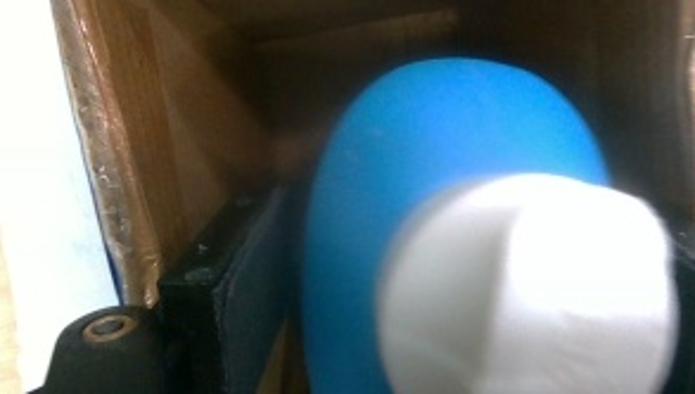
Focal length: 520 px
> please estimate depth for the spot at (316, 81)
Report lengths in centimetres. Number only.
23.9
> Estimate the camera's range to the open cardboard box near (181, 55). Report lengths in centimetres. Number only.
13.5
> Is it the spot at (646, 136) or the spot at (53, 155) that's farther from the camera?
spot at (53, 155)
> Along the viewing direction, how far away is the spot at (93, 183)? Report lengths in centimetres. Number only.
9.5
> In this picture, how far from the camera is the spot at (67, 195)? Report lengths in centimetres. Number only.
24.9
